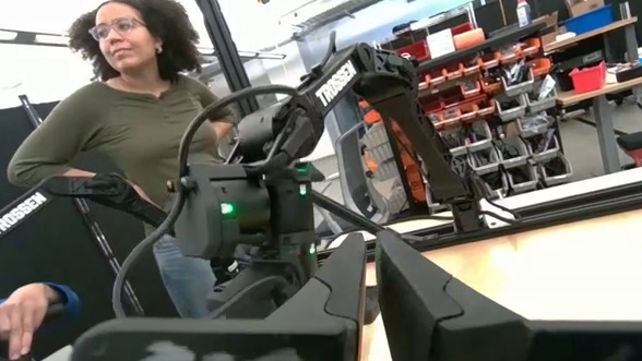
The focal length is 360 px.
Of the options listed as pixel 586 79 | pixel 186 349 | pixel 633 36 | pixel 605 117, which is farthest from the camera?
pixel 633 36

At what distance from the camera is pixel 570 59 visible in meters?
3.221

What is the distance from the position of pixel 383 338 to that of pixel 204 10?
0.681 metres

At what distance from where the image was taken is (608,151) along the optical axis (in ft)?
6.675

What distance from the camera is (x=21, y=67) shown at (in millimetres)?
2185

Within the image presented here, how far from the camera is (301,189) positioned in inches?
13.32

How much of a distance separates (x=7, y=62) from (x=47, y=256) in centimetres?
119.1

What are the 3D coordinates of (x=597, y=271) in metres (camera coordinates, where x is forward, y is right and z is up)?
(0.478, 0.390, -0.128)

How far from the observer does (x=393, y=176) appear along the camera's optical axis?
2.619m

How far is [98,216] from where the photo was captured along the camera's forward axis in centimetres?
215.2

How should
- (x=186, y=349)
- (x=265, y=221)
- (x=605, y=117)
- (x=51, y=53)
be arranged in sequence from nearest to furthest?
(x=186, y=349)
(x=265, y=221)
(x=605, y=117)
(x=51, y=53)

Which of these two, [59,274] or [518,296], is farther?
[59,274]

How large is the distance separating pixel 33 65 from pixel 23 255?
1.195 metres

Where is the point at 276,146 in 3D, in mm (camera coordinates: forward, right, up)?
(317, -39, 30)

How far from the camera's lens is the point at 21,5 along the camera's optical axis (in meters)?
2.218

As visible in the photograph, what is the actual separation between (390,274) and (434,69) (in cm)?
210.8

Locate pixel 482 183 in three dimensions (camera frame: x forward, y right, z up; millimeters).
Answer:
(667, 310, -6)

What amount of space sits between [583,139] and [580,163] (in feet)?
1.998

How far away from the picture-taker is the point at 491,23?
3.417m

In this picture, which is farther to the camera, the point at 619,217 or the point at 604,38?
the point at 604,38

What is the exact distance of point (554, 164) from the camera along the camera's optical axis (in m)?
1.992

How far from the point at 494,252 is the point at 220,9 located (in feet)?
2.304

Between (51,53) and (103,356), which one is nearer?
(103,356)
